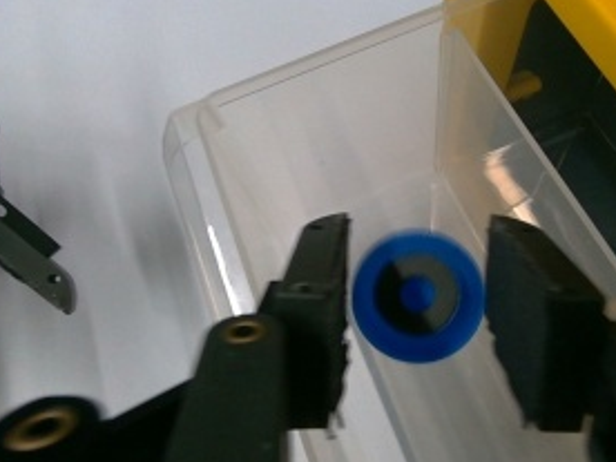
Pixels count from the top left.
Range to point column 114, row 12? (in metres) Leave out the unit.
0.290
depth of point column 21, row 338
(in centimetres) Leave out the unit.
22.0
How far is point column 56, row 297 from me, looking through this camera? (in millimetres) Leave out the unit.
163
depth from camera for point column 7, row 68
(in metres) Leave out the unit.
0.284
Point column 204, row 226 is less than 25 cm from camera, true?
yes
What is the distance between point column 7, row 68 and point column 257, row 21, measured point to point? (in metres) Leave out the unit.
0.139
